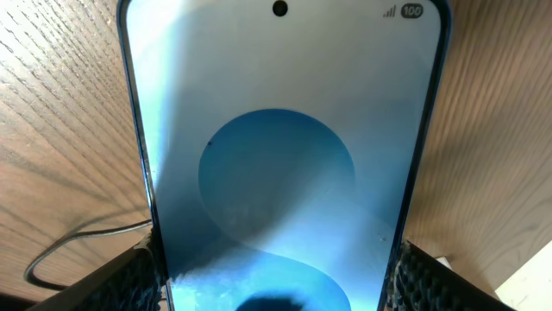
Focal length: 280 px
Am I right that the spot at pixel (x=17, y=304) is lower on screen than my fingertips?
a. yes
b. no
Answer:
a
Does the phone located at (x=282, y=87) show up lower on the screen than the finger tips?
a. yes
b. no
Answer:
b
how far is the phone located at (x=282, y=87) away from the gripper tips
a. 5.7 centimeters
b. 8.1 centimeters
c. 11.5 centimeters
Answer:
a
